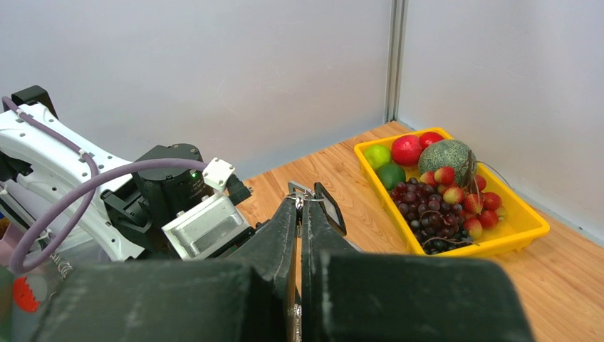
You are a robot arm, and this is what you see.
Question: Less than 38cm between the lens and the surface at (456, 194)?
Answer: no

Question: the depth at the surface at (82, 39)?
Answer: 57.5cm

Question: What's the additional depth of the surface at (38, 28) compared with the surface at (188, 184)?
Answer: 27.4cm

Question: does the camera sit more than 23cm from the surface at (63, 169)
Answer: yes

Question: At what distance from the camera does the surface at (200, 98) appear?
Answer: 72.9cm

Question: What's the length of the vector from the surface at (63, 169) to the surface at (456, 194)?
Answer: 62.5cm

Question: Quick one: depth of the surface at (104, 18)?
Answer: 57.3cm

